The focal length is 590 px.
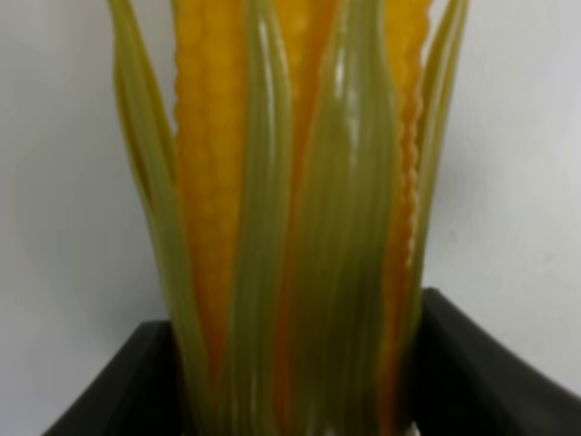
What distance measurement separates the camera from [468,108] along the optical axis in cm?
14.2

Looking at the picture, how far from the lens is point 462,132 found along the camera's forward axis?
0.474ft

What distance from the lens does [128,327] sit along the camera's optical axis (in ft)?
0.534

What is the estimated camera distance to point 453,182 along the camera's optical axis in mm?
149

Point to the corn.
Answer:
[300, 225]

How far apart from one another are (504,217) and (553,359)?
1.72 inches

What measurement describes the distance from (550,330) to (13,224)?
0.470 feet

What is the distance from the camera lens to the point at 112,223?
154 millimetres

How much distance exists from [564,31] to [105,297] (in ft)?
0.429

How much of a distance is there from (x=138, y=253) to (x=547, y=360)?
4.45 inches

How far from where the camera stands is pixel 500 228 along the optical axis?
0.491 ft

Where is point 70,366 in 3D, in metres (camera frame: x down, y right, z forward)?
(0.042, -0.062, 0.169)

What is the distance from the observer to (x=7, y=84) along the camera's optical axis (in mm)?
145

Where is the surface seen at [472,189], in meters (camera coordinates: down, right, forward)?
(-0.007, 0.045, 0.148)

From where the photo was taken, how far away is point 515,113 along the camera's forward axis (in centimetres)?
14.1
